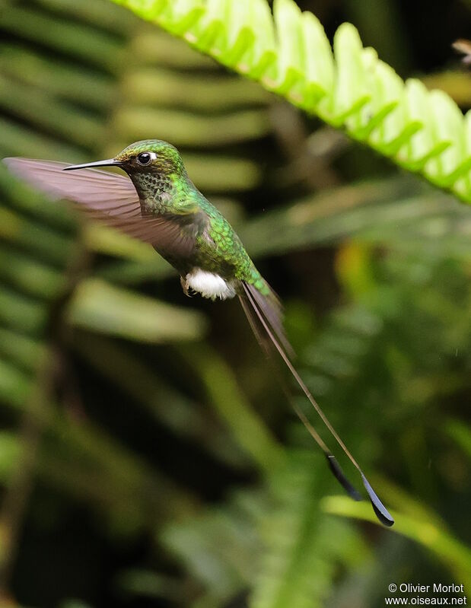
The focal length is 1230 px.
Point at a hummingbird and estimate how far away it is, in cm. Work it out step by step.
Pixel: (186, 249)
Endpoints: (19, 157), (393, 523)
Apparent span = √((393 − 19)² + (523 − 157)²) = 523 px
Actual span ≈ 12.2 cm
Distance = focal length × actual span ÷ apparent span = 1230 × 12.2 ÷ 523 = 28.7 cm
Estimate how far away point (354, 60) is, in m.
0.30
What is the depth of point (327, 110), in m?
0.29
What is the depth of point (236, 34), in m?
0.28
